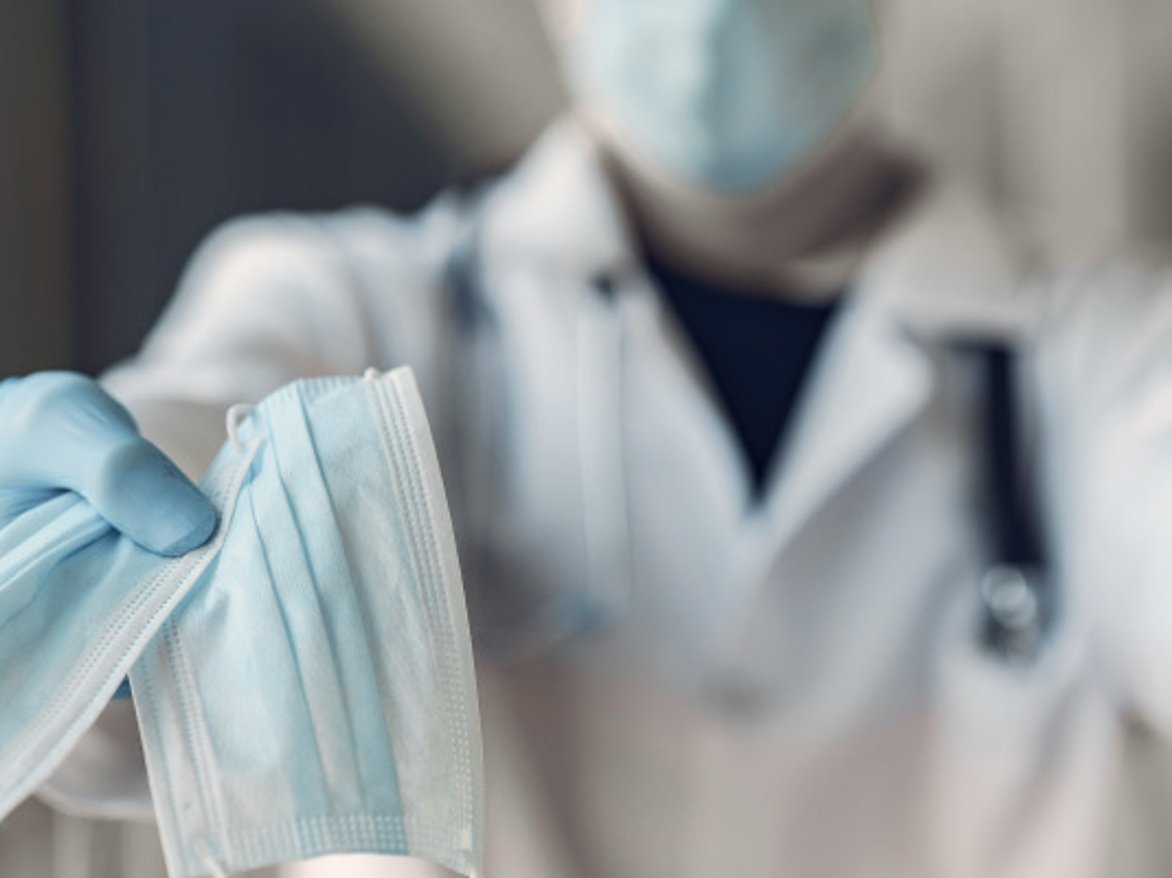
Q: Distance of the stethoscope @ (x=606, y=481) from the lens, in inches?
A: 35.5in
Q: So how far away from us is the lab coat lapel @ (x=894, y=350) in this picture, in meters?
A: 0.933m
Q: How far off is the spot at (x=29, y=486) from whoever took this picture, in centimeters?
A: 67.4cm
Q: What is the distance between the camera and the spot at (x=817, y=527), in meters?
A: 0.913m
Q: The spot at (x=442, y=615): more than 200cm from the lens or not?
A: No
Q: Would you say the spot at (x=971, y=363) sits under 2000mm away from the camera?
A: Yes
